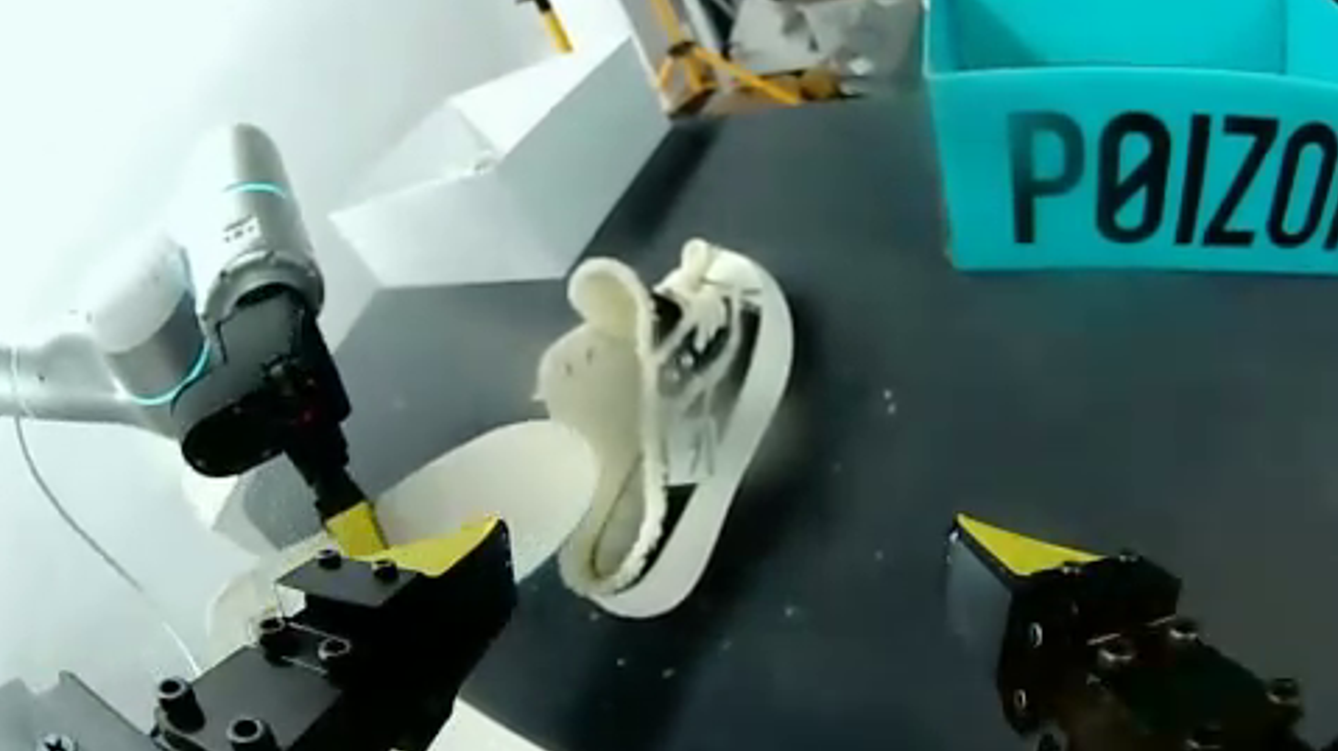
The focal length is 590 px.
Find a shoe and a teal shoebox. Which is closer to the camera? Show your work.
Shoe: pixel (669, 375), depth ≈ 30.7 cm
Teal shoebox: pixel (1141, 110), depth ≈ 26.5 cm
Comparison: 26.5 < 30.7
Closer to the camera: teal shoebox
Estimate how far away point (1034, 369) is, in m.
0.332
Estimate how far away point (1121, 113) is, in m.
0.272
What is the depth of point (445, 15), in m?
1.558
